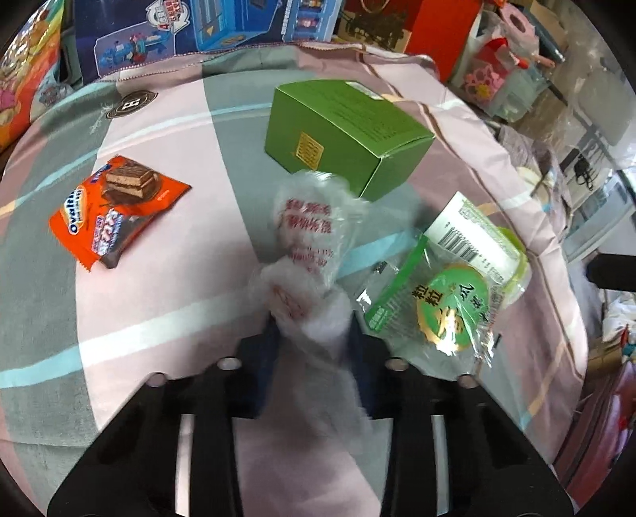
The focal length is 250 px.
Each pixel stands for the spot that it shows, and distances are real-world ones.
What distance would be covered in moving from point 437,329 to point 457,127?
1.073ft

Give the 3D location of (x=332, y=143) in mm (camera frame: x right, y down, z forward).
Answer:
(14, -71, 139)

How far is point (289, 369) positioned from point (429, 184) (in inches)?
8.51

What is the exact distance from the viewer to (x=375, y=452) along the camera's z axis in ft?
0.334

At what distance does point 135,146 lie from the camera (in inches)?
6.94

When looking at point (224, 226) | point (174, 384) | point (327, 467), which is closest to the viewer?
point (174, 384)

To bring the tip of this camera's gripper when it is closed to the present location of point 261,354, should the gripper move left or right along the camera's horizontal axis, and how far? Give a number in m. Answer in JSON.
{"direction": "left", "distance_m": 0.018}

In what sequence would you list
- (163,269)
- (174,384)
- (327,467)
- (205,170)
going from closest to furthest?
(174,384) < (327,467) < (163,269) < (205,170)

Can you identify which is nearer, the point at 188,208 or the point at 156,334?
the point at 156,334

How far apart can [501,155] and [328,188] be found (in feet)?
1.141

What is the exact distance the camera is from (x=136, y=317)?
0.112 metres

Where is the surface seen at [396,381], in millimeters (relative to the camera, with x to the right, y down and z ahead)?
(28, 40, 69)

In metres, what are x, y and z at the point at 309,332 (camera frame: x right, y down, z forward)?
(0.000, 0.031, 0.101)

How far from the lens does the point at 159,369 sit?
103 millimetres

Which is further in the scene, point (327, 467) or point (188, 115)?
point (188, 115)

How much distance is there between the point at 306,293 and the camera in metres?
0.111

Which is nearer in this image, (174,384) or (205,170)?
(174,384)

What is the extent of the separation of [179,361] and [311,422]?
76 mm

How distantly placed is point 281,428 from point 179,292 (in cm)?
9.3

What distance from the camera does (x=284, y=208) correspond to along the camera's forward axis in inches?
5.06

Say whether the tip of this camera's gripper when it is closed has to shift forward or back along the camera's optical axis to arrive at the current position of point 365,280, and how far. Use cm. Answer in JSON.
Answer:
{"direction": "forward", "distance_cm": 2.3}

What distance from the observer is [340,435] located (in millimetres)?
105

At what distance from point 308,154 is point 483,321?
15.7cm

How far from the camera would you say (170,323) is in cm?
11.6

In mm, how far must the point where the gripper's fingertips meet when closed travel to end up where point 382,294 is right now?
52

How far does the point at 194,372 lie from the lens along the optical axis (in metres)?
0.108

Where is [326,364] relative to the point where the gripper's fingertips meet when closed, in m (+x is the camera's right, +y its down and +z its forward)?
(0.008, 0.016, -0.020)
